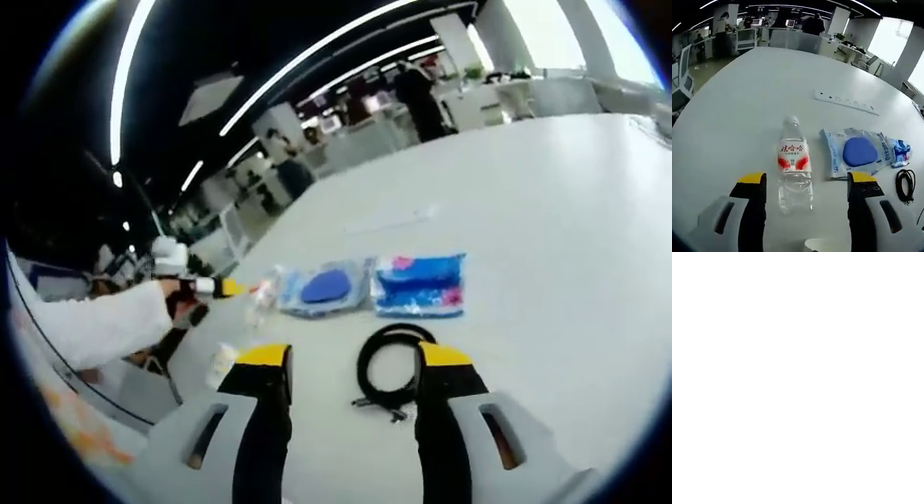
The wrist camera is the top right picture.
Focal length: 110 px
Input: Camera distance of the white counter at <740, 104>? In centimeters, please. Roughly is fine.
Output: 27
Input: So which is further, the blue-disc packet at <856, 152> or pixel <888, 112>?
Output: pixel <888, 112>
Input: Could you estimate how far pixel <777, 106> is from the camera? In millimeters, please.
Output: 290
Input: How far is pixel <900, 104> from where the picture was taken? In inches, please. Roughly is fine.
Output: 21
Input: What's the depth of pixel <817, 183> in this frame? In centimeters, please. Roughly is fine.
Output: 18
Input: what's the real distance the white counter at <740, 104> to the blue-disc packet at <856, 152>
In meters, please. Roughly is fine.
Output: 0.32
